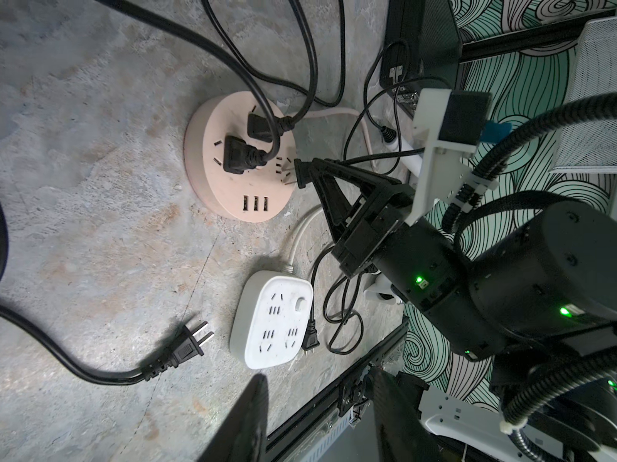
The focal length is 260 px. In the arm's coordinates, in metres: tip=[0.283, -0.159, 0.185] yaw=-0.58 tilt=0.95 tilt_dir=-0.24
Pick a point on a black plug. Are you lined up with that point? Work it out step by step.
Black plug: pixel (183, 349)
Going straight down, the gripper lands at: (138, 276)
Error right in the picture ~ 0.022 m
Error up in the picture ~ -0.065 m
Picture right, in the arm's axes = (cos(yaw), sin(yaw)) = (cos(-0.58), sin(-0.58)) = (0.836, -0.548)
Picture up, in the arm's axes = (-sin(yaw), cos(yaw)) = (0.548, 0.836)
Move = error right * picture right + error up * picture up = 0.022 * (0.836, -0.548) + (-0.065) * (0.548, 0.836) = (-0.017, -0.066) m
New position = tip + move = (0.283, -0.159) + (-0.017, -0.066) = (0.266, -0.225) m
Length of the move = sqrt((-0.017)**2 + (-0.066)**2) = 0.068 m
Lined up (within 0.02 m)? 0.068 >= 0.02, so no
